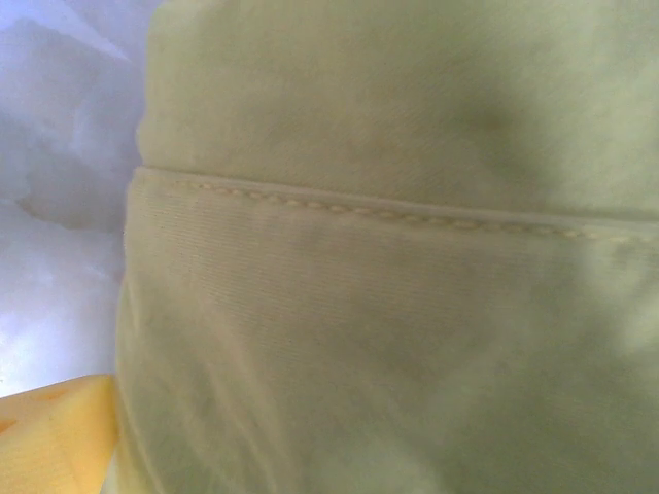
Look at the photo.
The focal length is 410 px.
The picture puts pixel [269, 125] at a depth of 7.8cm.
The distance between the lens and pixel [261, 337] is 7.6cm.
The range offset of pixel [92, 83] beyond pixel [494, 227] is 5.1cm.
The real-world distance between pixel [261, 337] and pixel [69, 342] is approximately 9.1cm.
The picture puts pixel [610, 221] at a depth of 6.0cm.
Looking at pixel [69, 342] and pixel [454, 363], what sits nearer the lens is pixel [454, 363].
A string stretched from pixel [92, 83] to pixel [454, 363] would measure 12.1cm.
